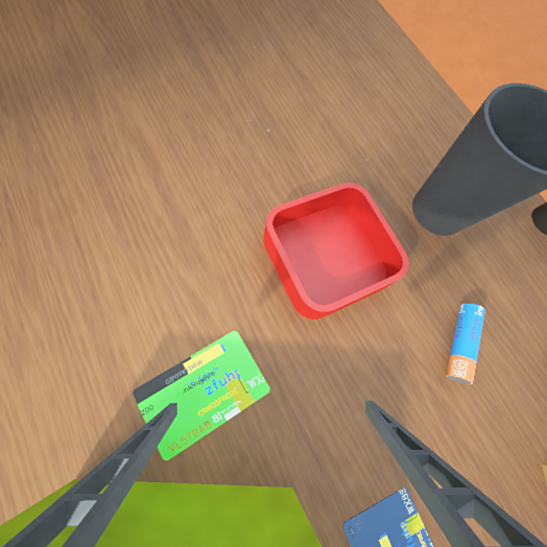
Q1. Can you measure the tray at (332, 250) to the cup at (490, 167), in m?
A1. 0.125 meters.

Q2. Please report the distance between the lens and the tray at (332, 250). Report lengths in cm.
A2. 26.4 centimeters.

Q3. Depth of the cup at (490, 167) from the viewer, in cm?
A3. 20.1 centimeters.

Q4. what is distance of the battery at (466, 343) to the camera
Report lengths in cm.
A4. 23.4 centimeters.

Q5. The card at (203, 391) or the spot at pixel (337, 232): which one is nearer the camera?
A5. The card at (203, 391).

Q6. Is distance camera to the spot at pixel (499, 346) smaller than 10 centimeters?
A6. No.

